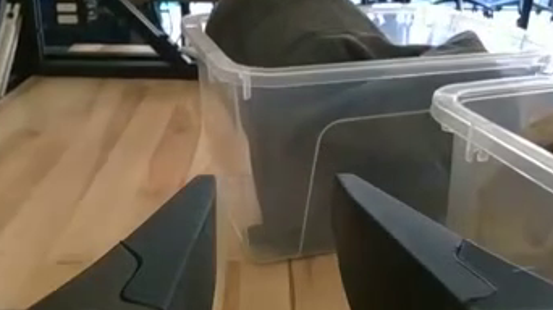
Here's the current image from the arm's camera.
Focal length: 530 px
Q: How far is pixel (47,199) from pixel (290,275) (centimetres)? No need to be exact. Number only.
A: 22
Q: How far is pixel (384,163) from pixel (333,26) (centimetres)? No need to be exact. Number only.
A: 12
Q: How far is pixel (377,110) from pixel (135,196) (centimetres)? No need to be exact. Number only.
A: 23
